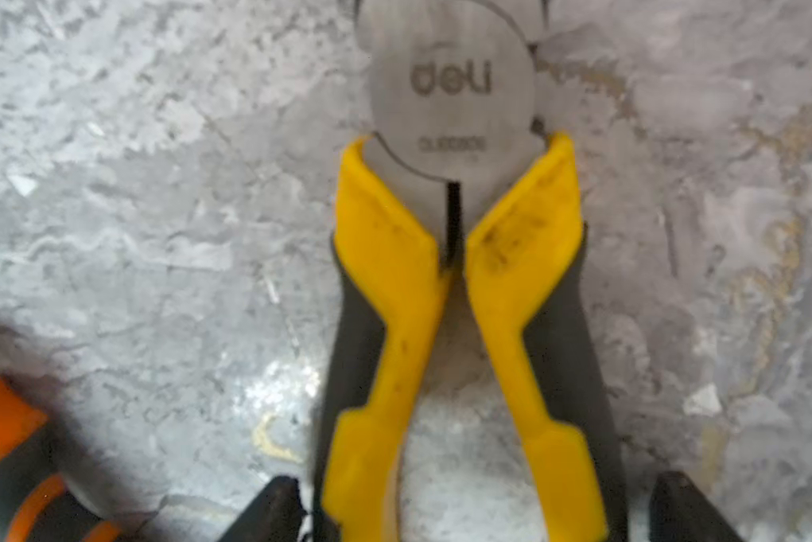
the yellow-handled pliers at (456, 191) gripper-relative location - left by 0.5 centimeters / up by 5.5 centimeters / forward by 0.7 centimeters
